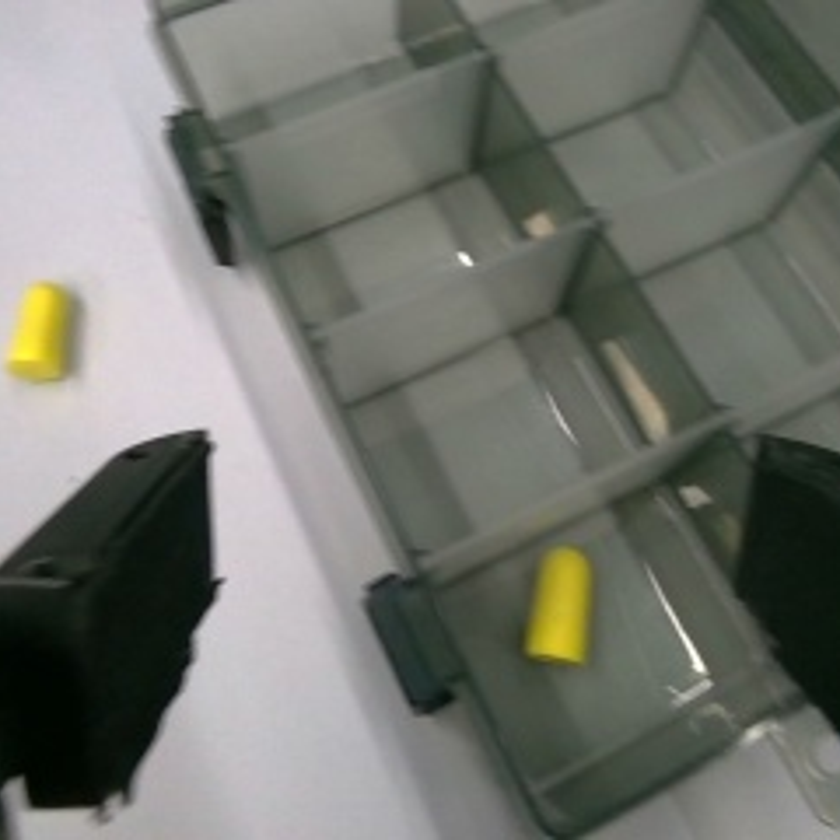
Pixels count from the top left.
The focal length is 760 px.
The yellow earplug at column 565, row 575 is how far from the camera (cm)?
16.1
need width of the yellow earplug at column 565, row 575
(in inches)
0.5
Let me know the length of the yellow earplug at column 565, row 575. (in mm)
24
